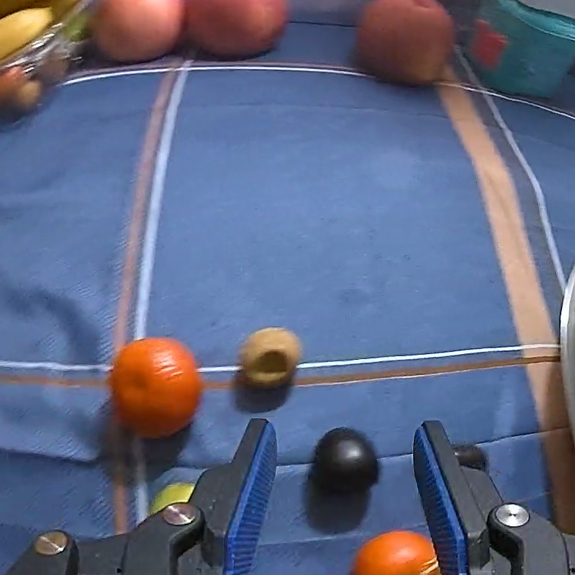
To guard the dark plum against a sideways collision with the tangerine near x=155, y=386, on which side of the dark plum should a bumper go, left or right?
Left

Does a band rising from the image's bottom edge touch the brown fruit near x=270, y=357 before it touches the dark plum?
No

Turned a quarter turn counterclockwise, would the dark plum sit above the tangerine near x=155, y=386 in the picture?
Yes

